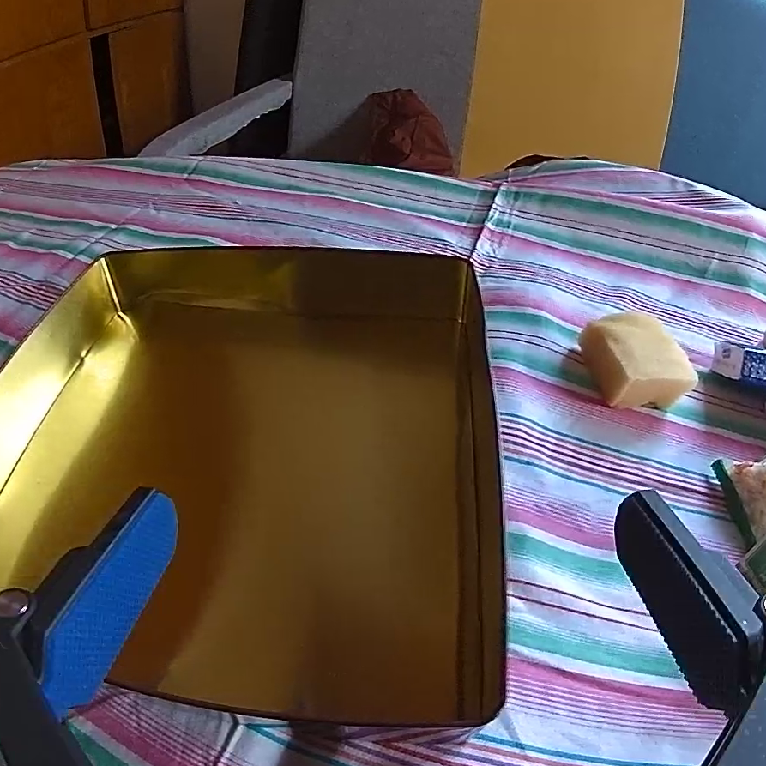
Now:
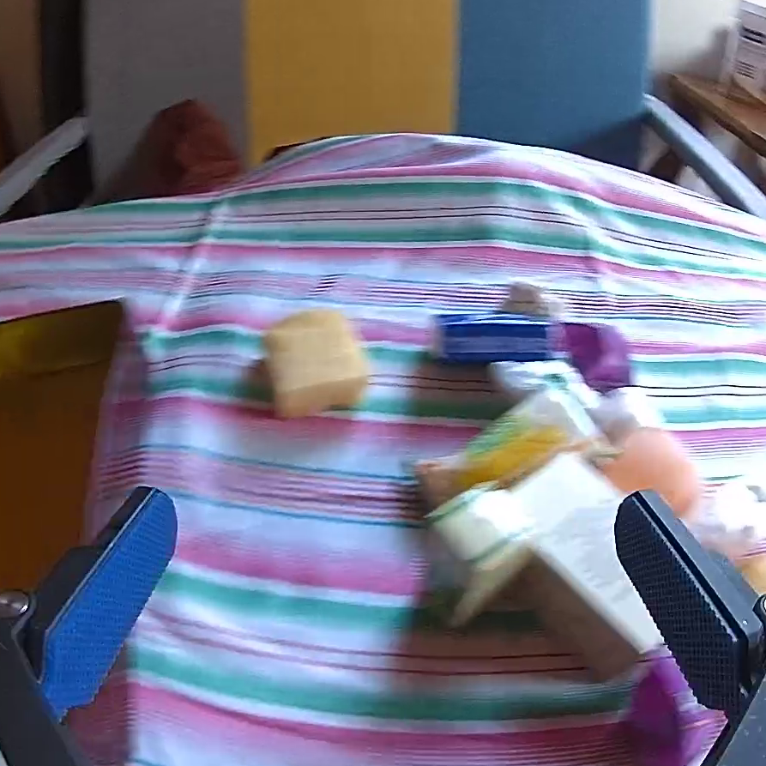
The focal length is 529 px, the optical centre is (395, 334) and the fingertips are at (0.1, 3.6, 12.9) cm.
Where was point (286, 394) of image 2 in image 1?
[628, 383]
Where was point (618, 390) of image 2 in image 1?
out of view
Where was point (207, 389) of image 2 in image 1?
[528, 365]
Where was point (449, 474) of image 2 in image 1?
[760, 476]
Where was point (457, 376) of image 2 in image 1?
[733, 398]
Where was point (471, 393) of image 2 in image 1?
[744, 415]
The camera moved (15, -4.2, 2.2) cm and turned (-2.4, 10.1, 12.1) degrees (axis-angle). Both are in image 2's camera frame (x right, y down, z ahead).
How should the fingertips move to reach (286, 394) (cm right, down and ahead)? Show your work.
Match in image 1: (628, 383)
Lens distortion: too large to triangulate
Estimated depth ≈ 29.2 cm
Right of the camera = (x − centre x) × depth ÷ focal length = (286 − 395) × 29.2 ÷ 529 = -6.0 cm
Down from the camera = (y − centre y) × depth ÷ focal length = (394 − 334) × 29.2 ÷ 529 = 3.3 cm
From the fingertips = (right, down, depth) − fingertips = (-6.0, 3.3, 29.2) − (0.1, 3.6, 12.9) = (-6.1, -0.3, 16.3) cm
Between the fingers? no
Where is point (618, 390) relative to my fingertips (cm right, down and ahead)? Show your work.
Match in image 1: out of view, so can't triangulate
Estimated depth ≈ 30.3 cm
Right of the camera ≈ 13.7 cm
Down from the camera ≈ 3.4 cm
From the fingertips = (right, down, depth) − fingertips = (13.7, 3.4, 30.3) − (0.1, 3.6, 12.9) = (13.6, -0.2, 17.4) cm
Between the fingers? no
